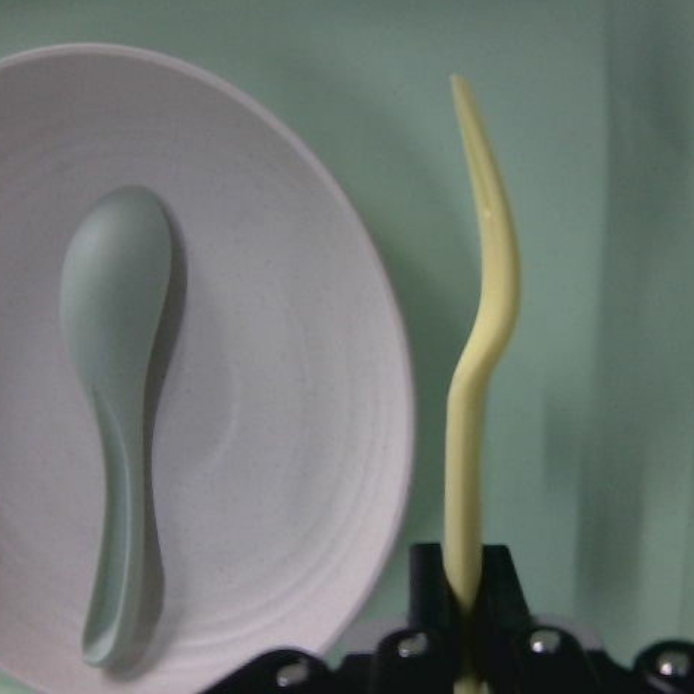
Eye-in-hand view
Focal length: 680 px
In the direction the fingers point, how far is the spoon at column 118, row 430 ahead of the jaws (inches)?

Around 2.0 inches forward.

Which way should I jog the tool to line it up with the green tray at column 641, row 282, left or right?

Right, no doubt.

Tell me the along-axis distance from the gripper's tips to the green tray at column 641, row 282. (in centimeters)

2.6 centimeters.

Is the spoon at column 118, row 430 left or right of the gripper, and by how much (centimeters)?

About 10.2 centimeters to the left, I think.

